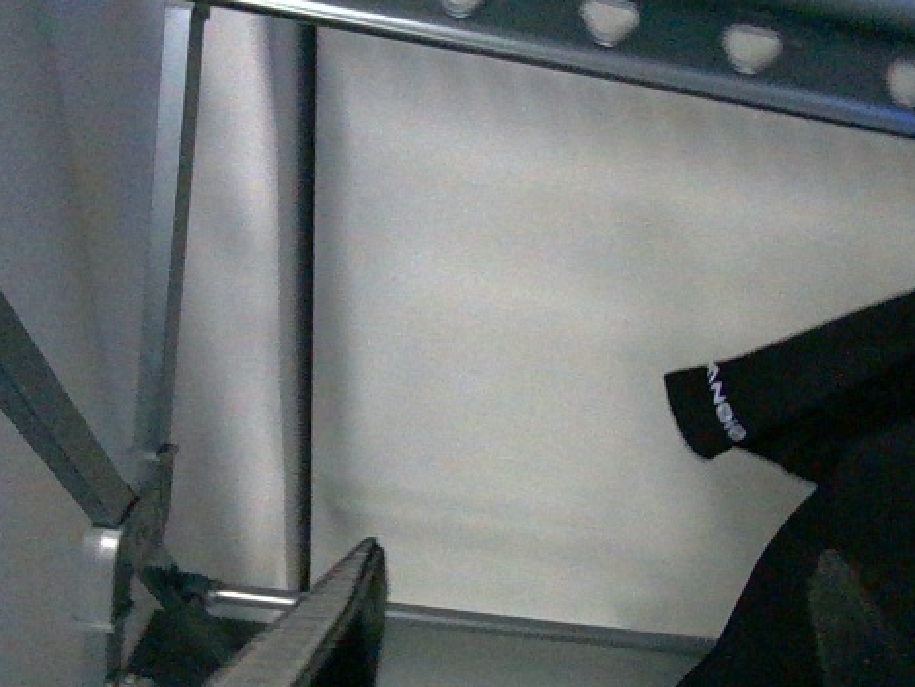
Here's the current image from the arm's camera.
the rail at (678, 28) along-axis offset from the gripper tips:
21.8 centimetres
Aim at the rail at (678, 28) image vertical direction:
up
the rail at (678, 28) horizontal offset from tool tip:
right: 4.4 centimetres
